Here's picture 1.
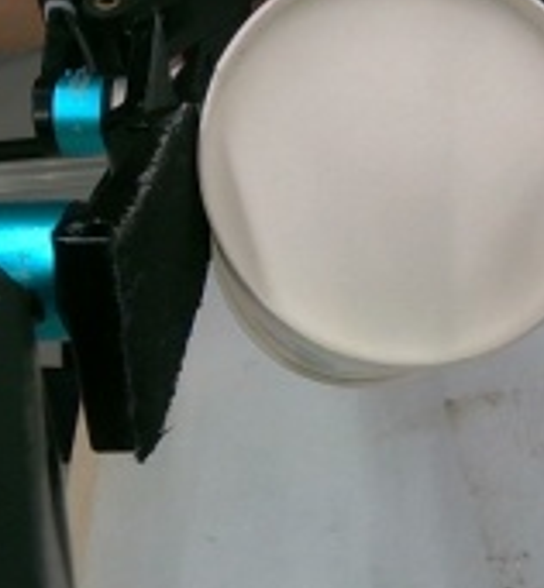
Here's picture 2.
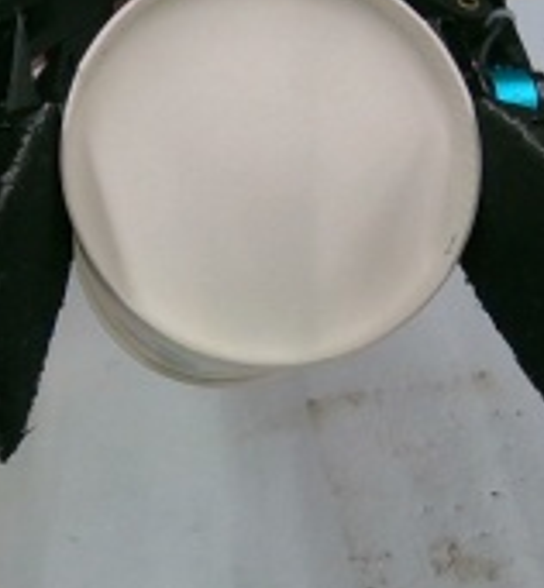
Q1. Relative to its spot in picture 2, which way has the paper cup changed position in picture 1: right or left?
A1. right

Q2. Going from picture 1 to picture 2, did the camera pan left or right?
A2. right

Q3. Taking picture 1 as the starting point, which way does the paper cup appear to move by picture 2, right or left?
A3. left

